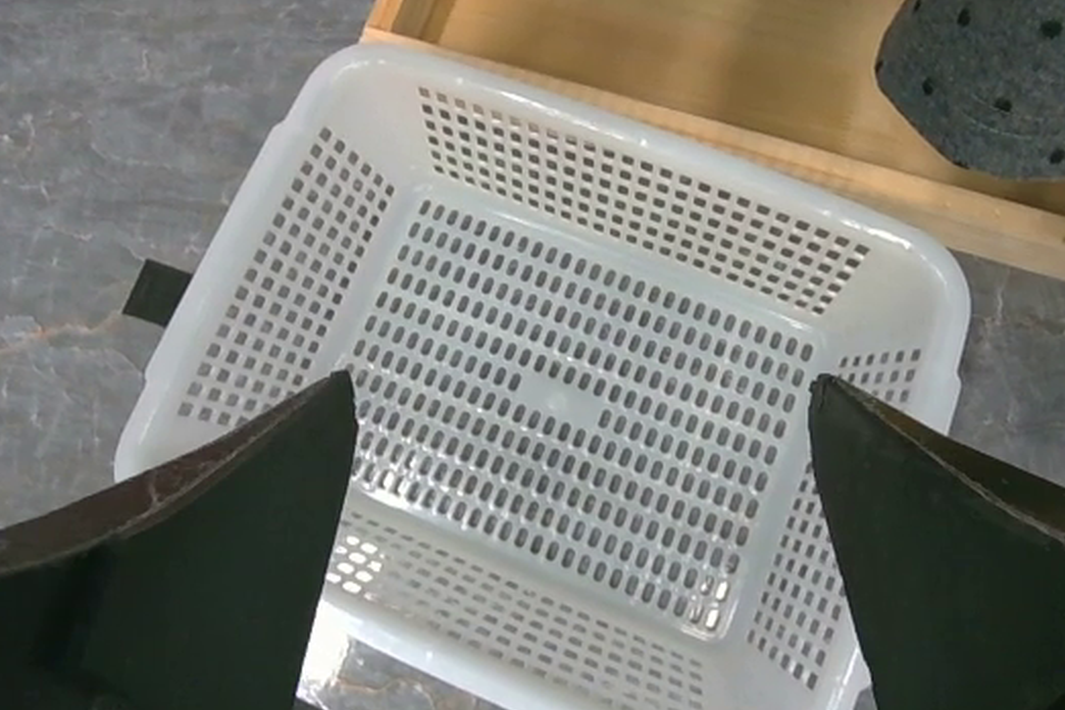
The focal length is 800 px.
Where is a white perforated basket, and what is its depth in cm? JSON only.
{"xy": [582, 311], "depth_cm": 47.5}
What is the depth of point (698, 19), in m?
0.520
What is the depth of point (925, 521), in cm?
9.8
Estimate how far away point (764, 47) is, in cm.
51.4
